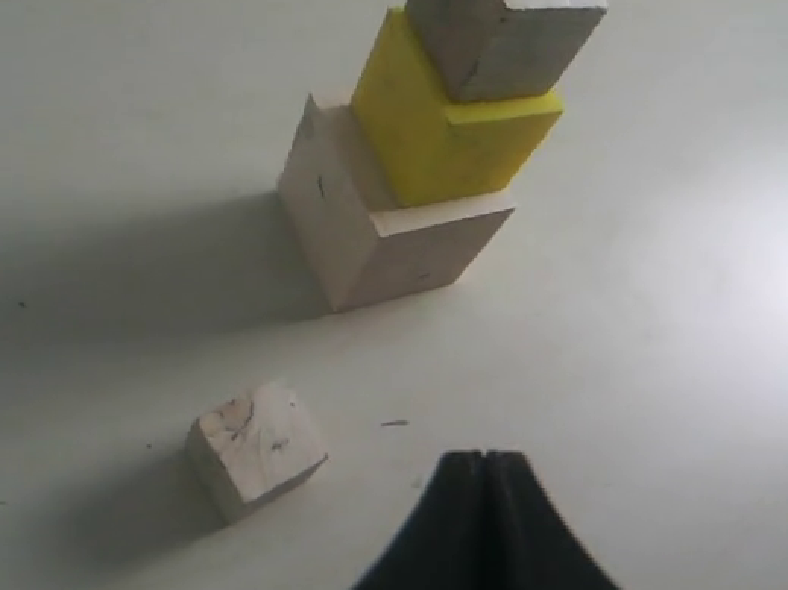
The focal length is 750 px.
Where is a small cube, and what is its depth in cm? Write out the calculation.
Location: (501, 38)
Opposite edges: (421, 40), (586, 40)
Span in pixels = 586 - 421 = 165 px
Real span ≈ 6.4 cm
Distance from the camera = focal length × real span / span in pixels = 750 × 6.4 / 165 = 29.1 cm
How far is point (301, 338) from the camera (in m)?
0.37
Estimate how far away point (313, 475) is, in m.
0.34
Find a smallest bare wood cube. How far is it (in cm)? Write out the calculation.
Location: (254, 448)
Opposite edges: (200, 478), (309, 417)
Span in pixels = √((309 - 200)² + (478 - 417)²) = 125 px
Real span ≈ 5.2 cm
Distance from the camera = focal length × real span / span in pixels = 750 × 5.2 / 125 = 31.2 cm
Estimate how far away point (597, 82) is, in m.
0.57
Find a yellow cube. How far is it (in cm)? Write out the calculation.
Location: (444, 149)
Opposite edges: (358, 84), (519, 170)
Span in pixels = √((519 - 358)² + (170 - 84)²) = 183 px
Real span ≈ 8.1 cm
Distance from the camera = focal length × real span / span in pixels = 750 × 8.1 / 183 = 33.2 cm
